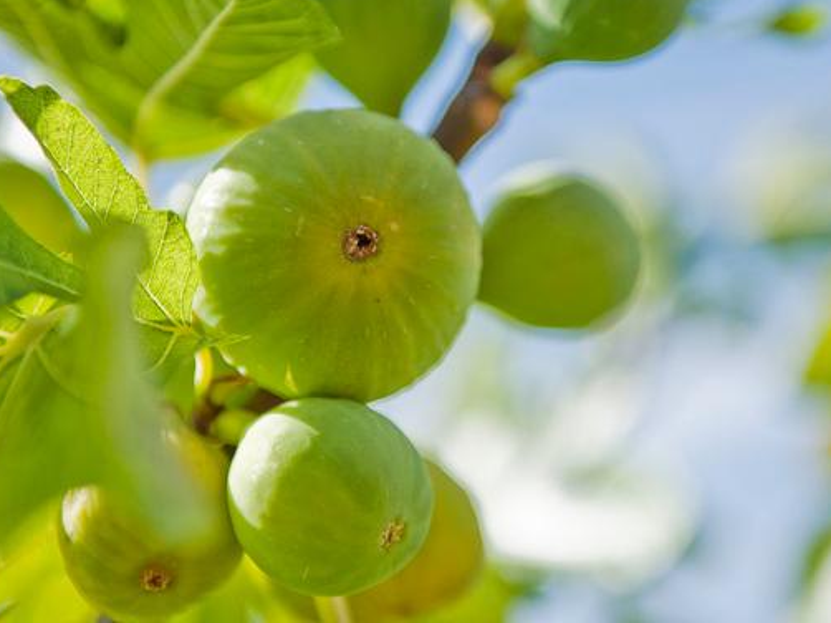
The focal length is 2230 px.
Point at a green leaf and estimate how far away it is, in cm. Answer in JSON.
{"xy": [131, 395], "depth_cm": 27.3}
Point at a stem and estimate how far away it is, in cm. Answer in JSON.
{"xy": [474, 105], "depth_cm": 42.3}
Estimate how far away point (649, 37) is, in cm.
41.1
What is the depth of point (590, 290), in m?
0.427
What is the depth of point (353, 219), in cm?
34.9
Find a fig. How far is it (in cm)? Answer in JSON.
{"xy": [333, 255], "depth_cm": 34.8}
